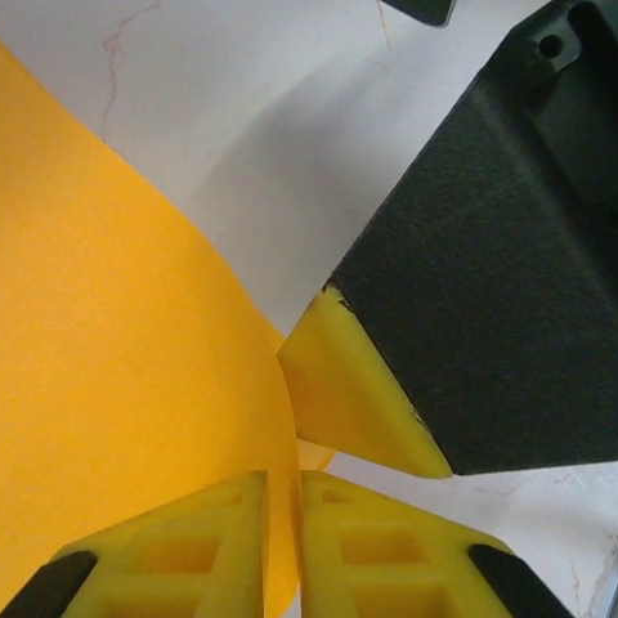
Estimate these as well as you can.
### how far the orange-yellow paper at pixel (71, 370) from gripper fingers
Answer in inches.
2.5

